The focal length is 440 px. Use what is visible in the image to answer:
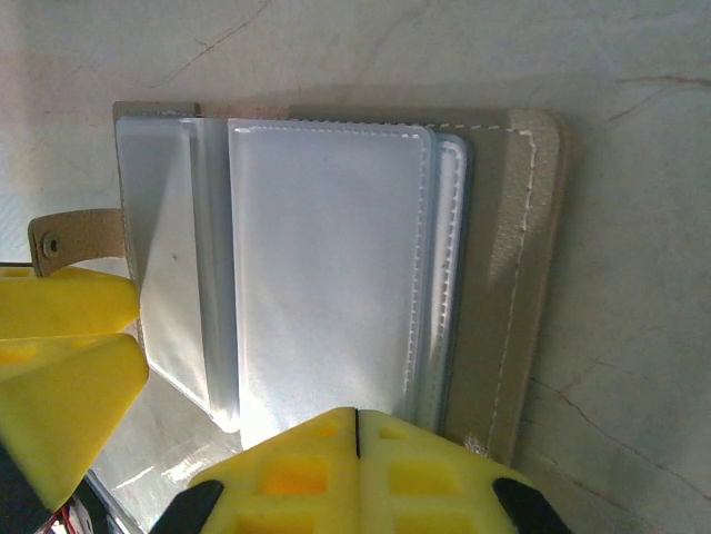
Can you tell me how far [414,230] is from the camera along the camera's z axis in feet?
0.262

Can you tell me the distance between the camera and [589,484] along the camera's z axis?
7.6 centimetres

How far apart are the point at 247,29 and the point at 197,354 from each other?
0.100 metres

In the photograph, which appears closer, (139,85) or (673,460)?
(673,460)

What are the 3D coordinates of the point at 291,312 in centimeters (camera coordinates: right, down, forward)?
(-1.4, 1.1, 10.8)

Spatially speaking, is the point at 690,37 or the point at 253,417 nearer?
the point at 690,37

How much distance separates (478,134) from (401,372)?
1.88 inches

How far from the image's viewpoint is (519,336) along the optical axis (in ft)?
0.256

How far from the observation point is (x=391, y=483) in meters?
0.071

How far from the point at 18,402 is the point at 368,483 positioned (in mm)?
79

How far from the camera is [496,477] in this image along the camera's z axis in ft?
0.209

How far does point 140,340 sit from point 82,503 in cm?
23.6

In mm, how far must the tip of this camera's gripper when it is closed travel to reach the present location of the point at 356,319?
24

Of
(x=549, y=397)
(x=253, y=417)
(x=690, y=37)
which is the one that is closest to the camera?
(x=690, y=37)

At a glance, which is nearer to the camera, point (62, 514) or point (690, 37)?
point (690, 37)

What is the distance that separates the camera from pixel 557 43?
0.212 ft

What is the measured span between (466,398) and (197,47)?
0.383 ft

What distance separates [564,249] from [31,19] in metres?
0.253

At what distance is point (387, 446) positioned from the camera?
0.074 metres

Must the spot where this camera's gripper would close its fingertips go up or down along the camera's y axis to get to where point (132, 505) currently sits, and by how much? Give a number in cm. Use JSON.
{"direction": "down", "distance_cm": 11.5}

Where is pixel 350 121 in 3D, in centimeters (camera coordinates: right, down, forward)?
(0.0, -3.1, 9.3)

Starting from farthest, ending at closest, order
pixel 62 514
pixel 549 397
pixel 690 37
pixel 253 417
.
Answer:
pixel 62 514 → pixel 253 417 → pixel 549 397 → pixel 690 37

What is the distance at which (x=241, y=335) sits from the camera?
0.418ft

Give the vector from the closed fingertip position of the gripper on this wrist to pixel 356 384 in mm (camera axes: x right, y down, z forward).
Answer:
(0, -9, 5)

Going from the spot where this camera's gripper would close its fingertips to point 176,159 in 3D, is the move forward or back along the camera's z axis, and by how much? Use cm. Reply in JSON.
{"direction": "forward", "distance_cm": 3.4}

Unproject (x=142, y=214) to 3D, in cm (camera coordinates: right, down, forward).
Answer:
(-7.2, -1.9, 15.1)

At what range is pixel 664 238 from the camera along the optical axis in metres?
0.061
